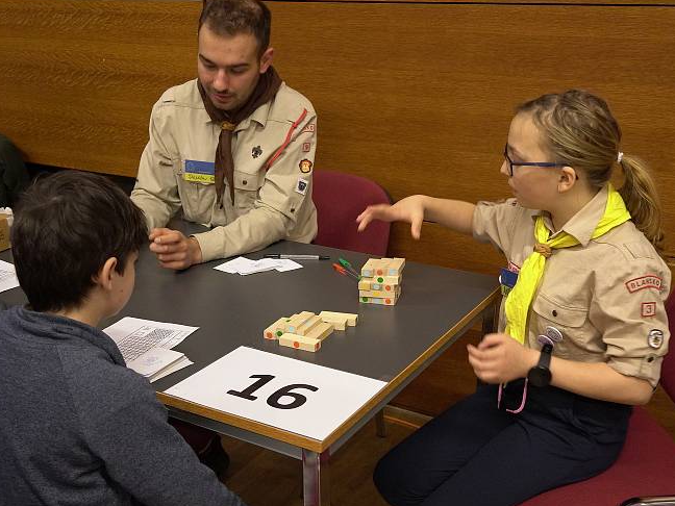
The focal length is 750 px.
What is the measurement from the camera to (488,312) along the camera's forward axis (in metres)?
2.14

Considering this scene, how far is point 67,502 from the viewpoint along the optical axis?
128 cm

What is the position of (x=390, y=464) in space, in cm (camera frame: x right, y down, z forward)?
(14, 55, 196)

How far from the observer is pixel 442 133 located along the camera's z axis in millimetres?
2948

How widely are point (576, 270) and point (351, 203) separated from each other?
3.96 feet

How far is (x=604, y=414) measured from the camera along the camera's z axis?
1.75 m

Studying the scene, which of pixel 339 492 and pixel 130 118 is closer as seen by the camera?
pixel 339 492

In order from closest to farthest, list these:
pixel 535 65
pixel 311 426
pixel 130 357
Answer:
pixel 311 426
pixel 130 357
pixel 535 65

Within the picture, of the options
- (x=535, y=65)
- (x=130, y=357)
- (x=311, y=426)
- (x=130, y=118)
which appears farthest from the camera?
(x=130, y=118)

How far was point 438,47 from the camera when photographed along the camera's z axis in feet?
9.42

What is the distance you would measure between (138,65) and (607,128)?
8.51ft

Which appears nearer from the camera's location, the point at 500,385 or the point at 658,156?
the point at 500,385

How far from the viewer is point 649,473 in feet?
5.76

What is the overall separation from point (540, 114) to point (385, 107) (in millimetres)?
1341

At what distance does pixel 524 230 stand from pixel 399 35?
4.04 feet

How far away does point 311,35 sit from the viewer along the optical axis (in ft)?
10.3

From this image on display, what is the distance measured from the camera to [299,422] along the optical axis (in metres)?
1.41

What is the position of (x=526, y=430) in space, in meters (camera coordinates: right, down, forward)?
(0.46, 0.43, 1.81)

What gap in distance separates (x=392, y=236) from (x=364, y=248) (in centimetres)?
47

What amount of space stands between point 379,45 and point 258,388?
1861 millimetres

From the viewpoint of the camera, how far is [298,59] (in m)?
3.19

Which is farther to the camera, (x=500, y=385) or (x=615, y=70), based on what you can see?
(x=615, y=70)

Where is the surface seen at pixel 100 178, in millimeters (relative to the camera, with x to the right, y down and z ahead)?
(-448, -141, 1430)
